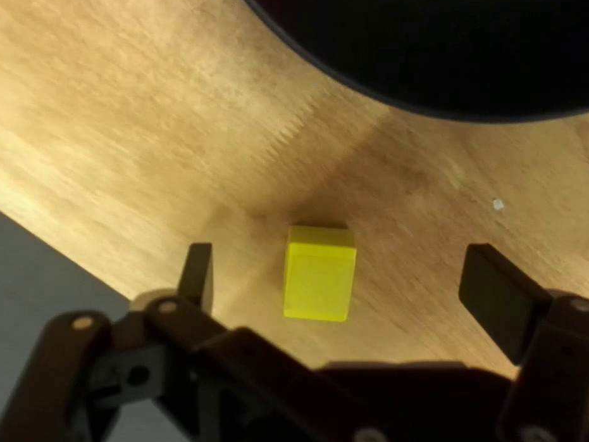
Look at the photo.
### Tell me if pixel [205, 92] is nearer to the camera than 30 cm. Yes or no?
Yes

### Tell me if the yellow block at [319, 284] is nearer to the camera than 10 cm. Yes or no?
No

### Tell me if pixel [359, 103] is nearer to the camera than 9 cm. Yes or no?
No

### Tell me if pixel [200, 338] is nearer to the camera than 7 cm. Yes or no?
No

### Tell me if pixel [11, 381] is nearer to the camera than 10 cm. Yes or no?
No

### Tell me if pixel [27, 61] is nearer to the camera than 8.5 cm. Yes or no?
No

